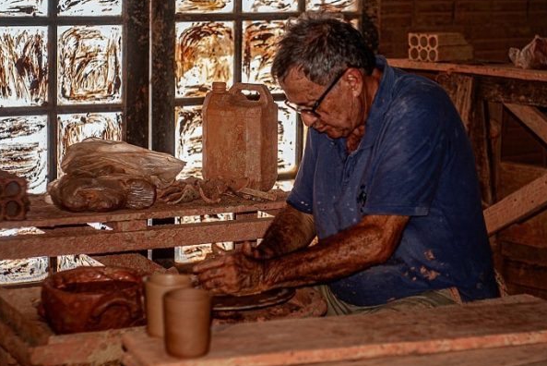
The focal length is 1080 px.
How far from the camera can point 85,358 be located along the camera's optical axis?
3.37m

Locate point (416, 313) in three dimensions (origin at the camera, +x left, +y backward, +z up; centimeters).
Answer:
(-45, -339, -41)

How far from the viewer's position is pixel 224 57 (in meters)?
6.68

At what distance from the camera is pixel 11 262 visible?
6131 mm

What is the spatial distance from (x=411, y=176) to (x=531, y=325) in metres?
0.78

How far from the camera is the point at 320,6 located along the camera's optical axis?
22.8 feet

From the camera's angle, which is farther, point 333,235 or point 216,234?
point 216,234

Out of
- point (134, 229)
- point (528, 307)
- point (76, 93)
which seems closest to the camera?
point (528, 307)

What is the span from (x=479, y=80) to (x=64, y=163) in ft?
9.06

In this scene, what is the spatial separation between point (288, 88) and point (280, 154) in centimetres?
287

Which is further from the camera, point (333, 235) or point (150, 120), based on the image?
point (150, 120)

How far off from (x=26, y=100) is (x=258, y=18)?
1.56 meters

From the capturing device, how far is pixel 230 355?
288 centimetres

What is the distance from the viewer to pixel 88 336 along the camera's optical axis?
3.37 metres

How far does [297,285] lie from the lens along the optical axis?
392 cm

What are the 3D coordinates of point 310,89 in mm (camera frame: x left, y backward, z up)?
(-137, -4037, 349)

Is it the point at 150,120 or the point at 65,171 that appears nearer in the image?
the point at 65,171

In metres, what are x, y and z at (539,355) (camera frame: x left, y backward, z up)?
(-0.77, -3.13, -0.50)

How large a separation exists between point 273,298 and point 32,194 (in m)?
2.04

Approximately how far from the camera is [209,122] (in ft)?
18.8

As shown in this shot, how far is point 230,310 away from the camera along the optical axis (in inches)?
146

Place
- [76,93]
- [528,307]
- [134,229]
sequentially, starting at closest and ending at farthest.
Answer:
[528,307], [134,229], [76,93]

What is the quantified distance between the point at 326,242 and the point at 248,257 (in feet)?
0.93
